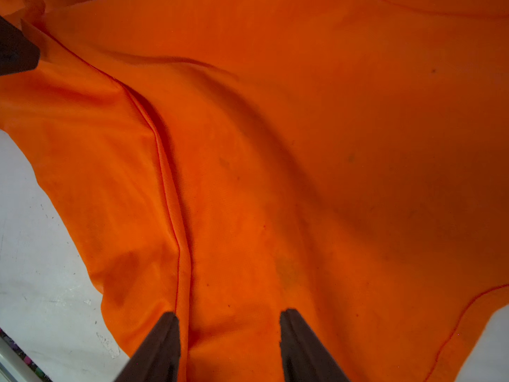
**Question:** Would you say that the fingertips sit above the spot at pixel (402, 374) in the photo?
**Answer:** Yes.

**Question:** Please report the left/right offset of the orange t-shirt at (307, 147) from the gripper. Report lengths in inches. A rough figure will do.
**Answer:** Best guess: 2 inches to the right.

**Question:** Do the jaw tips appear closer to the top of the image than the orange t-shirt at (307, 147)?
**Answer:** No.

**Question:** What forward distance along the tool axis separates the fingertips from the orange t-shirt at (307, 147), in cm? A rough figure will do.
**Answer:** 11 centimeters.

